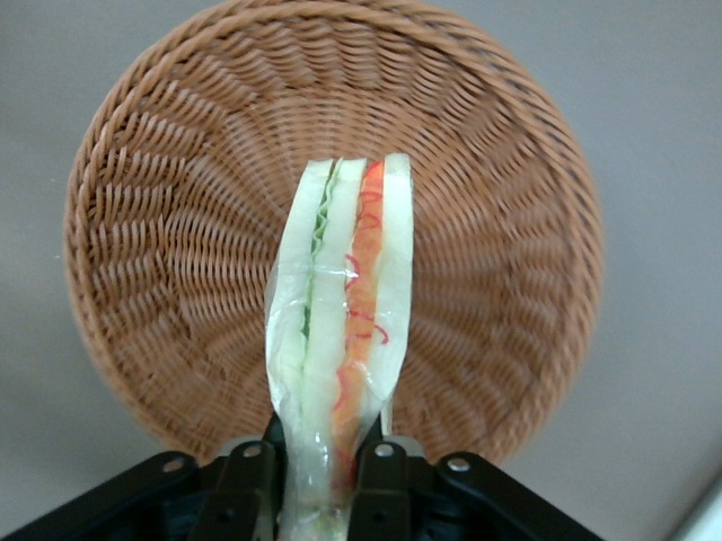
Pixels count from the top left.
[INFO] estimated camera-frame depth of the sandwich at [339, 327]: 14.5 centimeters.
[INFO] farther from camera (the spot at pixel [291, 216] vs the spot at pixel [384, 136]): The spot at pixel [384, 136].
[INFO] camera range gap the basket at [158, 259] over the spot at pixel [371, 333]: 13.8 centimeters.
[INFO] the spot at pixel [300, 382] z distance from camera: 13.8 centimeters.
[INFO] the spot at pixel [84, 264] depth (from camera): 24.5 centimeters.
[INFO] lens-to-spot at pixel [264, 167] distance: 26.5 centimeters.
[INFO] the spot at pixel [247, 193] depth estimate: 26.8 centimeters.
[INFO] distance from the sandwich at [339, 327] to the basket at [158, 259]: 18.8 centimeters.
